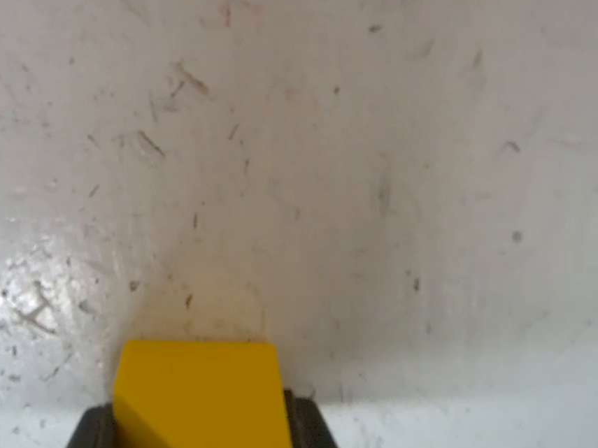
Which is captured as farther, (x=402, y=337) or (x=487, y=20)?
(x=402, y=337)

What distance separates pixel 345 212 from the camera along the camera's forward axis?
0.326ft

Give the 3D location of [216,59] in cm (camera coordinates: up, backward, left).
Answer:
(2.8, -8.2, 1.5)

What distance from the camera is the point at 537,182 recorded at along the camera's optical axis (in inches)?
4.18

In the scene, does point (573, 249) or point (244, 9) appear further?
point (573, 249)

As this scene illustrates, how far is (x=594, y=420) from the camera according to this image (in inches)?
5.25

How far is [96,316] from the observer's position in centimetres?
9.5

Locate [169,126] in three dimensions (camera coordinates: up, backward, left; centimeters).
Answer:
(1.7, -8.4, 2.4)

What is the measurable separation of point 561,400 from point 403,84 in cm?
8.2

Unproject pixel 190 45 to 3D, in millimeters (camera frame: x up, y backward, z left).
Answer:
(30, -80, 19)

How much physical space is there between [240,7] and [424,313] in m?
0.07

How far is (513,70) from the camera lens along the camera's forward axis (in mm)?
96

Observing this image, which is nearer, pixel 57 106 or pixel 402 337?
pixel 57 106

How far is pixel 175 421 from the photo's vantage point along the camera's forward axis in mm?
81

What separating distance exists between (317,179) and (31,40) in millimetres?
59

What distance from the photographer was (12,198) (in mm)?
81

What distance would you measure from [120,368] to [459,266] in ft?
0.24

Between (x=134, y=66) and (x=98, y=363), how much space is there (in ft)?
0.20

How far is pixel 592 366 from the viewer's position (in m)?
0.13

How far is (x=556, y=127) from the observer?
103 mm
